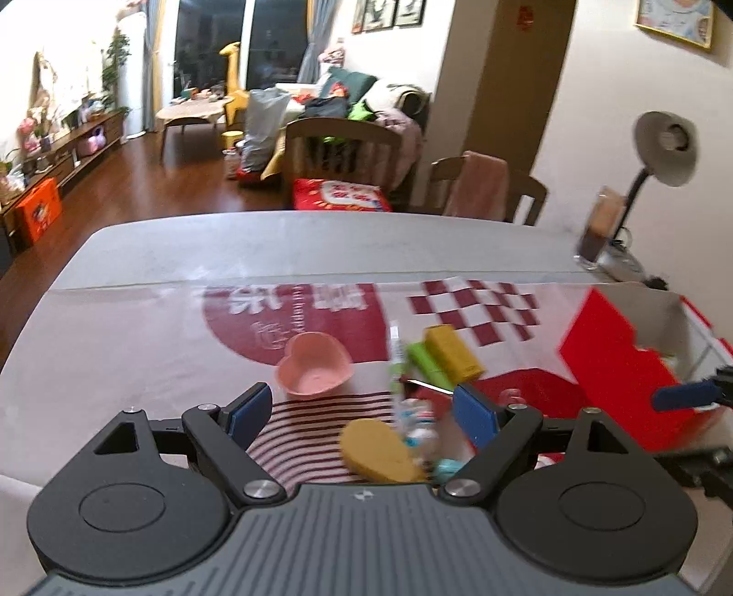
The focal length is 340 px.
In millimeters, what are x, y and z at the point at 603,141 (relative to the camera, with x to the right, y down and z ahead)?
(771, -524, 803)

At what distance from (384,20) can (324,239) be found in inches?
119.05

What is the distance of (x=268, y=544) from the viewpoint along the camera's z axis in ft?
0.144

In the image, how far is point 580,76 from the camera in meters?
0.804

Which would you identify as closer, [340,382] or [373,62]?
[340,382]

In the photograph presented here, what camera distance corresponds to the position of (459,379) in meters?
0.314

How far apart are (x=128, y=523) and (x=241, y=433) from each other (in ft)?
0.209

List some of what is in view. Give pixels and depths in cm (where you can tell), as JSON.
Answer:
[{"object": "yellow box", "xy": [454, 353], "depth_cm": 33.2}, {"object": "green tube", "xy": [429, 365], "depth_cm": 33.6}, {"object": "desk lamp", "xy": [664, 147]}, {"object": "pink heart-shaped bowl", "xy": [314, 365], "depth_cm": 32.7}, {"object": "open red box", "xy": [632, 367], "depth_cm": 27.3}]

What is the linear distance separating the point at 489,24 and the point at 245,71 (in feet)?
11.135

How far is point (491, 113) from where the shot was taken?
1913 mm

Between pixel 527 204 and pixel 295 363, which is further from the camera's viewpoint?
pixel 527 204

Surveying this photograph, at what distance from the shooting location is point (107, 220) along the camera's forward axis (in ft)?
5.997

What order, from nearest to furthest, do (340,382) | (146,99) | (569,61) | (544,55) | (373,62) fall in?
1. (340,382)
2. (569,61)
3. (544,55)
4. (373,62)
5. (146,99)

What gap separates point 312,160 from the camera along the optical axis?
1.710m

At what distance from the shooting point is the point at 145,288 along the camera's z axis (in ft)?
1.230

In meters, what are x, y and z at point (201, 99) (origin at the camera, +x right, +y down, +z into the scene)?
(-1.793, -2.305, 3.021)

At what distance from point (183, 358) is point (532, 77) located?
2.579 m

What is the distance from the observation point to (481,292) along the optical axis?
45.1 cm
